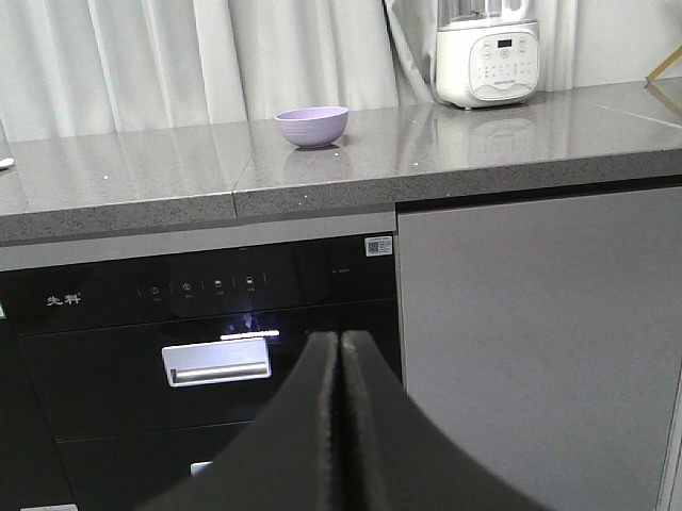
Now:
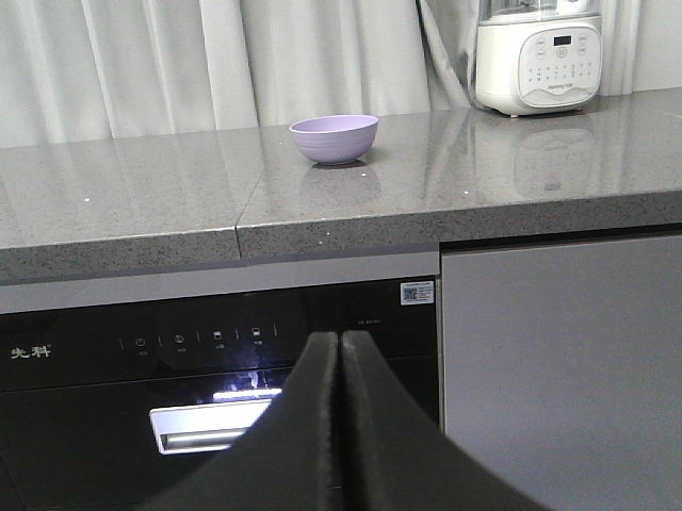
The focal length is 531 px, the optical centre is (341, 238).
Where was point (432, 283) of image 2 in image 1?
[390, 238]
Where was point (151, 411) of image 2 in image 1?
[163, 349]
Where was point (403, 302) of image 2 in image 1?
[368, 254]
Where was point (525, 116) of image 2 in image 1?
[477, 108]
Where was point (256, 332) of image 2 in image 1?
[249, 280]
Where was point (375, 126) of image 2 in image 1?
[346, 114]
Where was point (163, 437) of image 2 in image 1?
[173, 371]
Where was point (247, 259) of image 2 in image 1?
[242, 218]
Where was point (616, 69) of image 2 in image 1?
[558, 68]
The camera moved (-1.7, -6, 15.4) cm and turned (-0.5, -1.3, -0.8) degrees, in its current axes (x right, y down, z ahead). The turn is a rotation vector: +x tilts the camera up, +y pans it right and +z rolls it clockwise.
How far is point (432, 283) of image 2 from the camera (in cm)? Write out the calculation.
In image 1: (390, 238)
Lens distortion: small
Corrected for the turn = (390, 238) rotated by (0.5, 1.3, 0.8) degrees = (402, 234)
Parallax in y = 234 - 283 = -49 px
Pixels from centre = 234 - 238 = -4 px
Depth = (focal length × move down - pixels from centre × move ahead) / parallax = (531 × (-6) - (-4) × 15.4) / (-49) = (-3186 - (-61.6)) / (-49) = -3124.4 / (-49) = 63.8 cm
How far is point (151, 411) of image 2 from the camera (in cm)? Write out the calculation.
In image 1: (163, 349)
Lens distortion: small
Corrected for the turn = (163, 349) rotated by (0.5, 1.3, 0.8) degrees = (175, 341)
Parallax in y = 341 - 411 = -70 px
Pixels from centre = 341 - 238 = 103 px
Depth = (focal length × move down - pixels from centre × move ahead) / parallax = (531 × (-6) - 103 × 15.4) / (-70) = (-3186 - 1586.2) / (-70) = -4772.2 / (-70) = 68.2 cm
